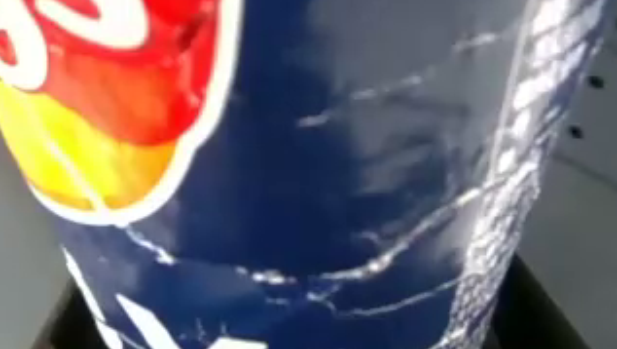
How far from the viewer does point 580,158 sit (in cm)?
25.8

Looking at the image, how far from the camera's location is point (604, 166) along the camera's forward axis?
25.1 centimetres

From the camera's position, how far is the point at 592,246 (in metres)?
0.238

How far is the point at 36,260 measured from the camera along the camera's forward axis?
23.7cm

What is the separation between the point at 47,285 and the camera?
0.230 m

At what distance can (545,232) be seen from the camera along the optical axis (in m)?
0.243

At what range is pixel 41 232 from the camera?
24.6 cm
